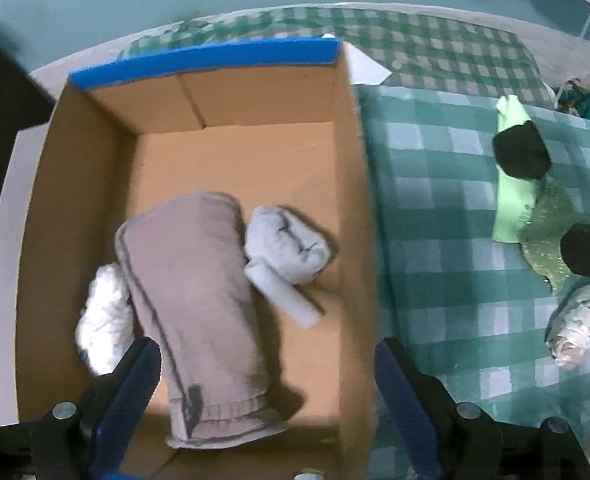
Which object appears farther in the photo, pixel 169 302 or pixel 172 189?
pixel 172 189

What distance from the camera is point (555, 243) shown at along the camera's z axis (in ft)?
0.876

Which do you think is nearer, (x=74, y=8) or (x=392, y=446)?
(x=392, y=446)

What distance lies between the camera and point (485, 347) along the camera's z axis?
0.258 meters

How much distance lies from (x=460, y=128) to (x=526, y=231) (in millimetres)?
121

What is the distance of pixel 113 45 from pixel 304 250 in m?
0.861

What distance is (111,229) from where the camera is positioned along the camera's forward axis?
288 mm

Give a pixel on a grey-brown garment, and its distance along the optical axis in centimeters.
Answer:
(201, 298), 23.4 centimeters

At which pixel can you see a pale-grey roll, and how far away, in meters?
(287, 253), 0.236 meters

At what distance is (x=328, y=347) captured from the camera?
0.852ft

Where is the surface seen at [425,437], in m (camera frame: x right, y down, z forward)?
(0.033, 0.048, 0.069)

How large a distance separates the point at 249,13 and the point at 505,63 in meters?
0.682

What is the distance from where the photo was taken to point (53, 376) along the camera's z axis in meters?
0.193

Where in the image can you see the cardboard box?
[357, 231]

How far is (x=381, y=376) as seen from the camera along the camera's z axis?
4.04 inches

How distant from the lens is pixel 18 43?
581 mm

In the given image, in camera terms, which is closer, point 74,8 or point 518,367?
point 518,367

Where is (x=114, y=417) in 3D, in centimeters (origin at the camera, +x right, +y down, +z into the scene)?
(-4.5, 4.5, 7.0)

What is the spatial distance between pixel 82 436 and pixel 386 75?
79.8 centimetres

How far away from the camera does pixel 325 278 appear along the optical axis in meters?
0.273
